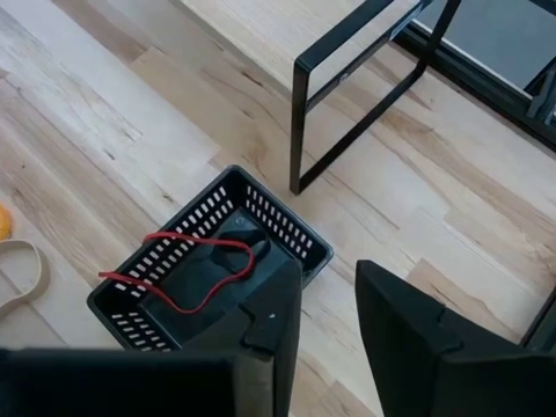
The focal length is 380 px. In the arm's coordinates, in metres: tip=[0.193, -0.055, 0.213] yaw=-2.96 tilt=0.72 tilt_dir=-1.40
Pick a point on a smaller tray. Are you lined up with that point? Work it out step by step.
Smaller tray: at (235, 206)
Going straight down, the gripper lands at: (303, 326)
Error right in the image ≈ -0.062 m
Error up in the image ≈ 0.104 m
Image right, in the arm's axes = (cos(yaw), sin(yaw)) = (cos(-2.96), sin(-2.96)) = (-0.984, -0.181)
Image up, in the arm's axes = (-sin(yaw), cos(yaw)) = (0.181, -0.984)
Move = error right × image right + error up × image up = -0.062 × (-0.984, -0.181) + 0.104 × (0.181, -0.984) = (0.080, -0.091) m
Goal = tip + move = (0.193, -0.055) + (0.080, -0.091) = (0.273, -0.146) m
Distance to move = √(0.080² + (-0.091)²) = 0.121 m
Lined up (within 0.02 m)? 0.121 ≥ 0.02, so no
